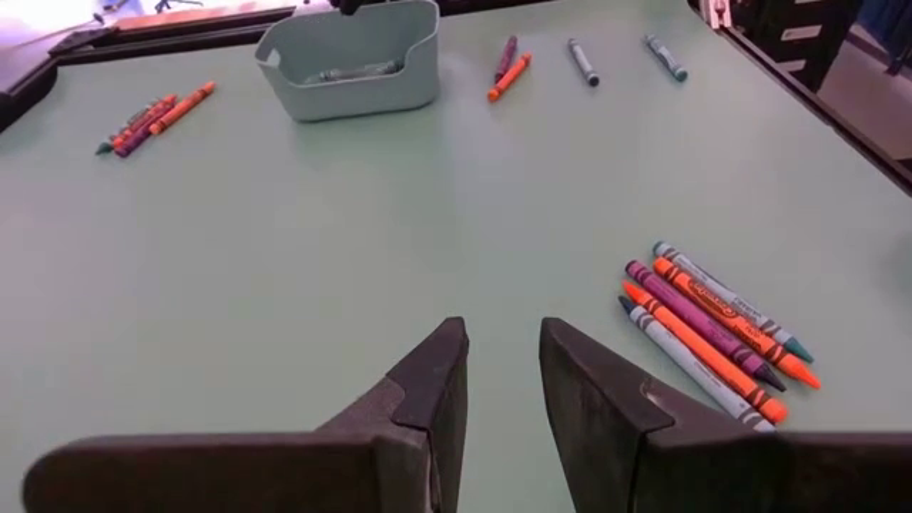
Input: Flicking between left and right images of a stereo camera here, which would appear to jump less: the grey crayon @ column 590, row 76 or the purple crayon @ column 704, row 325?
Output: The grey crayon.
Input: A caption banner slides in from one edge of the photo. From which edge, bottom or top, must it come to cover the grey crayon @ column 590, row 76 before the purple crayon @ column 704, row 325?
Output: Top.
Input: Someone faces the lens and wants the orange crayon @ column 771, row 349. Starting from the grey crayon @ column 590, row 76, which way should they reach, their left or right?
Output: Left.
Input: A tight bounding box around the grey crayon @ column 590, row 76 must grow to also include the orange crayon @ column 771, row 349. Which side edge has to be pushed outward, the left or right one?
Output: Right.
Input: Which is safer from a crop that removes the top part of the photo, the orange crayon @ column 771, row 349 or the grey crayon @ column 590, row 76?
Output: The orange crayon.
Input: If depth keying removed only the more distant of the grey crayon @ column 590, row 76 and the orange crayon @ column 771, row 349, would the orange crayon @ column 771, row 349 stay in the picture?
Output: Yes.
